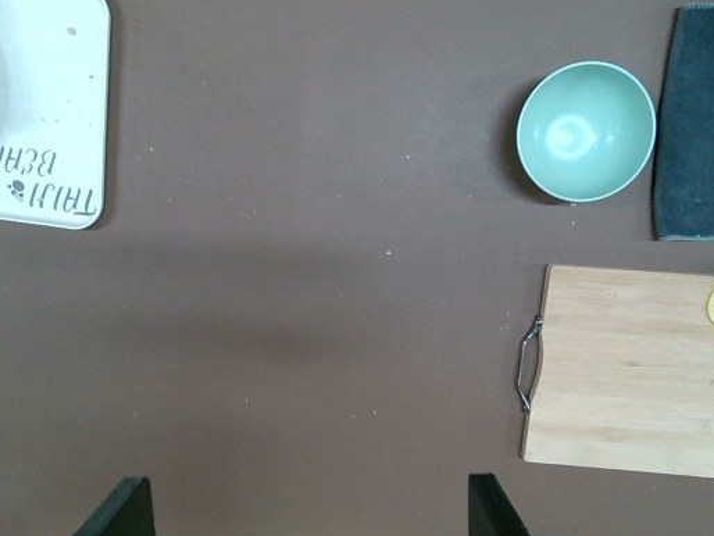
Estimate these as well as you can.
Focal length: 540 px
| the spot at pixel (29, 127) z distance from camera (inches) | 24.1 |
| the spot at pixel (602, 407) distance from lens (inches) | 24.1 |
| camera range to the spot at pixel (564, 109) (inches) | 22.2 |
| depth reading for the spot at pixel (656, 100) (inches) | 22.5 |
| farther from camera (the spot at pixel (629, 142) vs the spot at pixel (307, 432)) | spot at pixel (307, 432) |
